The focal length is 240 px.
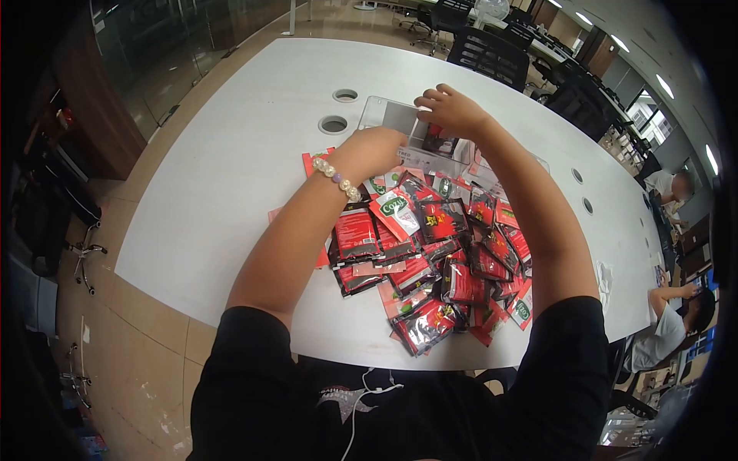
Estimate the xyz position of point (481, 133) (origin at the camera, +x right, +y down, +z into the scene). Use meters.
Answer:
(0.172, -0.144, 0.303)

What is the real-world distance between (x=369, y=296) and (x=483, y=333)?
198mm

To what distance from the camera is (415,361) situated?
0.982ft

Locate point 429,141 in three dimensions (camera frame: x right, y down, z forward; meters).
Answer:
(0.127, -0.180, 0.445)

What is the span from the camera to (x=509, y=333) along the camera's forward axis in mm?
322

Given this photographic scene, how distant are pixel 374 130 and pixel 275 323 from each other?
26.1 centimetres

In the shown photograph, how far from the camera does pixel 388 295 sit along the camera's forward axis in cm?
33.2

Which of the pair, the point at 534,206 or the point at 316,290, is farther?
the point at 316,290

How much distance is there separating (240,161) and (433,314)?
444 mm

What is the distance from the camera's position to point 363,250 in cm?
32.6

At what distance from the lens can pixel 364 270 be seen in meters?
0.332

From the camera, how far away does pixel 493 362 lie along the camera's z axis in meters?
0.304

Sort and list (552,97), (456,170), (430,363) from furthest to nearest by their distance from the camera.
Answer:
(552,97)
(456,170)
(430,363)

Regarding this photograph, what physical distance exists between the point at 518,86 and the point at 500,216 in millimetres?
926

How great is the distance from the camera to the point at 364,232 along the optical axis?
34.3cm

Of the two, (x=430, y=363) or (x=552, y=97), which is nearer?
(x=430, y=363)

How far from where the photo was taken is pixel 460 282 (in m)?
0.330

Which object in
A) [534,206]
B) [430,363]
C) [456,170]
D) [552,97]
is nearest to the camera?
[534,206]

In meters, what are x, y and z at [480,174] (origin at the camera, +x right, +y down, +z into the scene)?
(0.236, -0.116, 0.442)

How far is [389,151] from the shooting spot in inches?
11.26

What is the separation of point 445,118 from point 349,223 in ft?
0.764

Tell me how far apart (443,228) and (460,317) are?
0.139m

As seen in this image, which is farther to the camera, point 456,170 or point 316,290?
point 456,170
